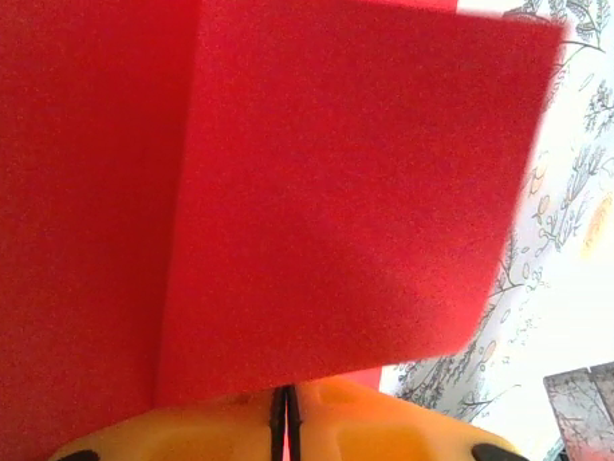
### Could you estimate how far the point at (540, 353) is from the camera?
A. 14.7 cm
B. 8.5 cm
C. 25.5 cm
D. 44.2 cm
C.

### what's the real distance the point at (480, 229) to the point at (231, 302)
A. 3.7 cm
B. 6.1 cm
A.

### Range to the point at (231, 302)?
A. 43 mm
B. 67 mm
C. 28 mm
B.

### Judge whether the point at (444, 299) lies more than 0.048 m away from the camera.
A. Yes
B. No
A.

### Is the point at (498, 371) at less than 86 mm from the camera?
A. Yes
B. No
B.

